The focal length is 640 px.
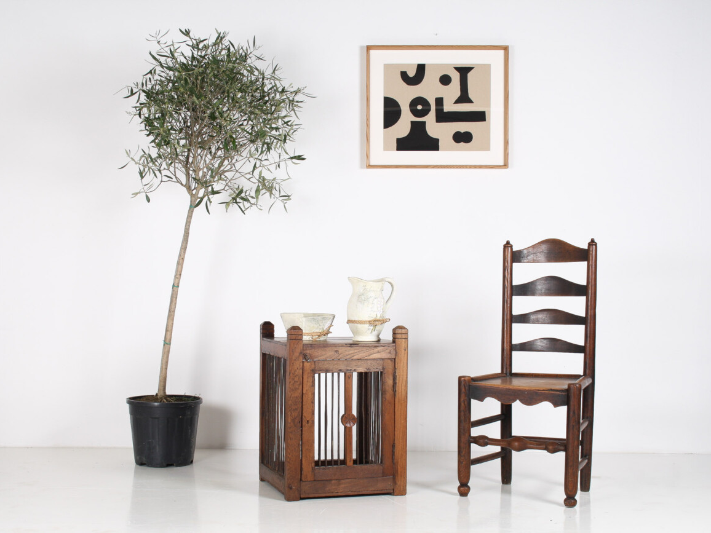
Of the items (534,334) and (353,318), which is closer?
(353,318)

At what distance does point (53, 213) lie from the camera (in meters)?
3.39

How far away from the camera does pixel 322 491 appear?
95.1 inches

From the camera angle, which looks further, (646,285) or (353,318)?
(646,285)

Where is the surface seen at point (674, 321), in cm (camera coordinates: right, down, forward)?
(167, 29, 337)

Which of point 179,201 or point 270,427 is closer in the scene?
point 270,427

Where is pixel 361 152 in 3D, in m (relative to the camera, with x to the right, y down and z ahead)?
(0.03, -0.61, 3.43)

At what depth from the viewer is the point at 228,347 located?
340cm

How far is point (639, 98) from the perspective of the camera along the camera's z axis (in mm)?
3412

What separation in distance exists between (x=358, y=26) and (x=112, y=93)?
4.47 feet

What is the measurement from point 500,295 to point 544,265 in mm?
281

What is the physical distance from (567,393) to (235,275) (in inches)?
72.1

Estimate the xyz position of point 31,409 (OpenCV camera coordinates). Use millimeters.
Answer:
(-1692, 749, 3336)

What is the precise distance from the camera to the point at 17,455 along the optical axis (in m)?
3.12

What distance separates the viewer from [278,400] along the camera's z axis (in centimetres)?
258

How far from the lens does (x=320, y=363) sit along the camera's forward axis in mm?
2404

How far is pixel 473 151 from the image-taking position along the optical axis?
3398 mm

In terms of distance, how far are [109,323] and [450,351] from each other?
1.82 meters

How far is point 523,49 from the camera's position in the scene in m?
3.42

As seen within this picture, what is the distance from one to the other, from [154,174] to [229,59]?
28.5 inches

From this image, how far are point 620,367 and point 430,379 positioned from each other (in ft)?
3.26
